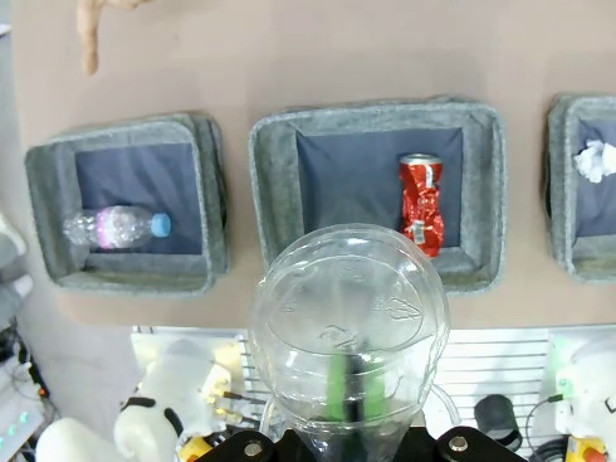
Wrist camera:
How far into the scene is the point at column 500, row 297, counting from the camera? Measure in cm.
58.9
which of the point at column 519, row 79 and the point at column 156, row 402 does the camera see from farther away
point at column 156, row 402
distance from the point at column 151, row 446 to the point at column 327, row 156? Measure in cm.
51.0
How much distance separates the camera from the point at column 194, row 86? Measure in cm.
57.8
